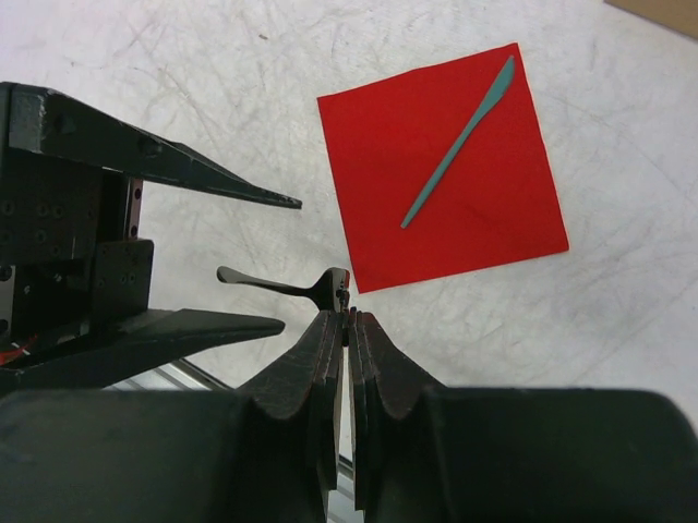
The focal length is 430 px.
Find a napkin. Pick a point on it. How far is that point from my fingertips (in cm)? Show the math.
Where the fingertips would meet: pixel (338, 314), depth ~ 14.9 cm
Napkin: pixel (393, 147), depth ~ 42.1 cm
Forward = object depth - fingertip depth = 42.1 - 14.9 = 27.2 cm
Right of the fingertips ~ 4.8 cm
Down from the fingertips ~ -12.9 cm
Total distance = sqrt(forward**2 + right**2 + down**2) = sqrt(27.2**2 + 4.8**2 + (-12.9)**2) = 30.5 cm
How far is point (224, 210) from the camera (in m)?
0.46
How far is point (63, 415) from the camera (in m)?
0.03
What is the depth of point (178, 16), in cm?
46.8
